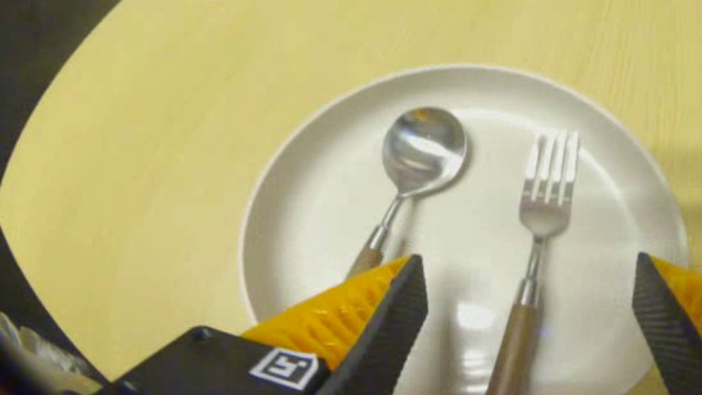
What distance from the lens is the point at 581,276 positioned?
0.605 ft

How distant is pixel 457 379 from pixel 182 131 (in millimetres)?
295

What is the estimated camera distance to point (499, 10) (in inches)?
10.92

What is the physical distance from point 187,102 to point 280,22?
121 mm

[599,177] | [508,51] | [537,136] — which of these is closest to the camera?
[599,177]

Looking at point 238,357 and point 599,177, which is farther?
point 599,177

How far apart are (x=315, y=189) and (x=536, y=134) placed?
0.134 meters

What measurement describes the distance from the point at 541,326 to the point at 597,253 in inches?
2.06

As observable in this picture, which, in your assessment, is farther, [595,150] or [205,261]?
[205,261]

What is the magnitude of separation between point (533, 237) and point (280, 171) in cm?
14.3

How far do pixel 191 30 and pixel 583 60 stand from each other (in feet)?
1.317

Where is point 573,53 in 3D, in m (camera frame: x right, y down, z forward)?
(0.148, -0.113, 0.240)

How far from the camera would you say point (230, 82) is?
34.6 cm

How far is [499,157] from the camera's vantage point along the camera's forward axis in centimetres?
22.3

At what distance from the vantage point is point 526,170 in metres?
0.215

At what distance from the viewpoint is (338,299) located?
0.444ft

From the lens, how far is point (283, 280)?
9.01 inches

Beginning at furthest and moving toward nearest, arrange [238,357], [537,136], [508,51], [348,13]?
[348,13], [508,51], [537,136], [238,357]

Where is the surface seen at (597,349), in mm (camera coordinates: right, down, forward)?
(105, 91, 166)

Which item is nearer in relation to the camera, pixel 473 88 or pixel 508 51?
pixel 473 88

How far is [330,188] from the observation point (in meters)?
0.249

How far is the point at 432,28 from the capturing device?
292mm

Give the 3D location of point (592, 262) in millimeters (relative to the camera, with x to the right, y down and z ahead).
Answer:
(116, 43, 184)
